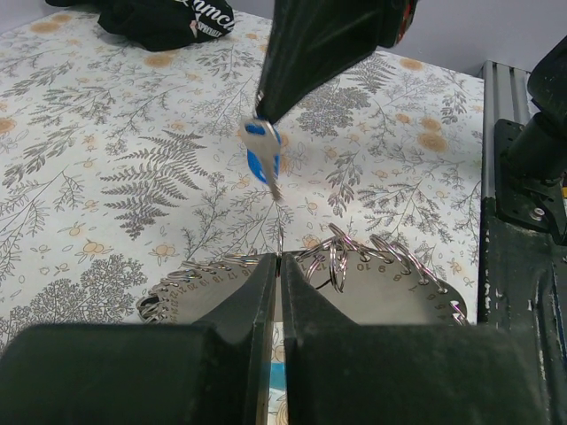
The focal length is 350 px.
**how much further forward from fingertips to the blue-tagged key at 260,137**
Roughly 2.4 in.

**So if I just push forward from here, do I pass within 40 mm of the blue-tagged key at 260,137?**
yep

